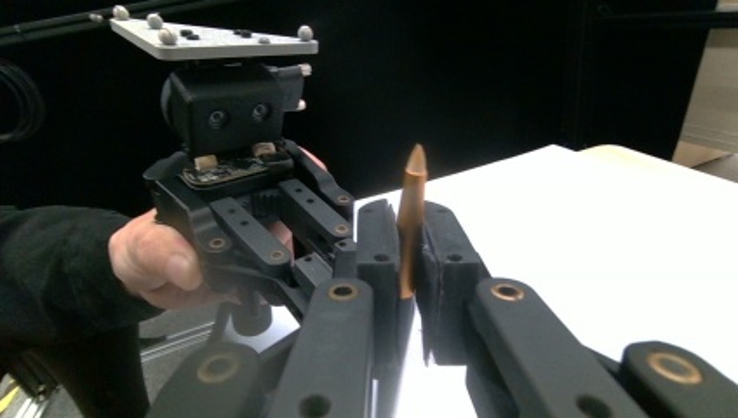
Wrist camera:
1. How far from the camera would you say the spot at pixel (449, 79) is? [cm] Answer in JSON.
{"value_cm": 120.5}
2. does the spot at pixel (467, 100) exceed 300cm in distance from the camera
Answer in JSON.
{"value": false}
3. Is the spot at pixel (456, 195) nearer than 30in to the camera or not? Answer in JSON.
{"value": true}
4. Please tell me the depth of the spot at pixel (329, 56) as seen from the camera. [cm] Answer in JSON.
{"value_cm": 108.4}
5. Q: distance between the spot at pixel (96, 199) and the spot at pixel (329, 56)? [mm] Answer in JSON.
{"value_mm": 800}
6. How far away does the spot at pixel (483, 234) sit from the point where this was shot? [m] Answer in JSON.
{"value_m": 0.411}
